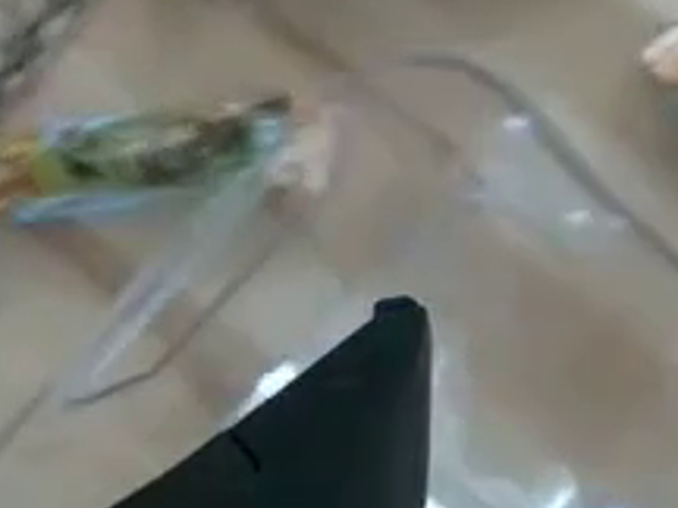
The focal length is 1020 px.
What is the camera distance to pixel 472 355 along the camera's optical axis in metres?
0.323

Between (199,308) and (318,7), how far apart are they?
0.353ft

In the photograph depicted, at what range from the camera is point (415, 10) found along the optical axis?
0.339 meters

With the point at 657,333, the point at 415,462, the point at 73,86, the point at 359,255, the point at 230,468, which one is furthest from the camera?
the point at 73,86

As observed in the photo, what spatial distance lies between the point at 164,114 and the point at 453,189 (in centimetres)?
9.5

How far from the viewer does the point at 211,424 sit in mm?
344

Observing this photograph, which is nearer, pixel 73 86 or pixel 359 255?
pixel 359 255

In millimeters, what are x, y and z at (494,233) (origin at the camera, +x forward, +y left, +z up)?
(325, -50, 7)

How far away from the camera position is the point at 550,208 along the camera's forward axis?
320 millimetres

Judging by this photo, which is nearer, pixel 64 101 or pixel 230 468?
pixel 230 468

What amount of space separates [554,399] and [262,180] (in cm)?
11.8

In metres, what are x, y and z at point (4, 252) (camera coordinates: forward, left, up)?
(0.370, 0.110, 0.001)

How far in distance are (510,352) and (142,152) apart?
13.0 cm

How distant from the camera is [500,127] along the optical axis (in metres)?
0.327

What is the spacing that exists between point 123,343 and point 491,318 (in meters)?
0.121

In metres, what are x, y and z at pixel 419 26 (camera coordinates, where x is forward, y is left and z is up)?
(0.338, -0.027, 0.076)

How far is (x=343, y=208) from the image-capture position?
13.34 inches

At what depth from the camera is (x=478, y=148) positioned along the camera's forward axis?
0.329 m

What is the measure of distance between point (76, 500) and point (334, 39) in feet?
0.561

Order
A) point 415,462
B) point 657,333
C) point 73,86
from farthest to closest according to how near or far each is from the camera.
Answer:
point 73,86, point 657,333, point 415,462

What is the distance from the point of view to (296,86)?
1.139 feet

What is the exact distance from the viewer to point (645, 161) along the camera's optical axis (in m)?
0.313

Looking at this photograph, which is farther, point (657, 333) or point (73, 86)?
point (73, 86)
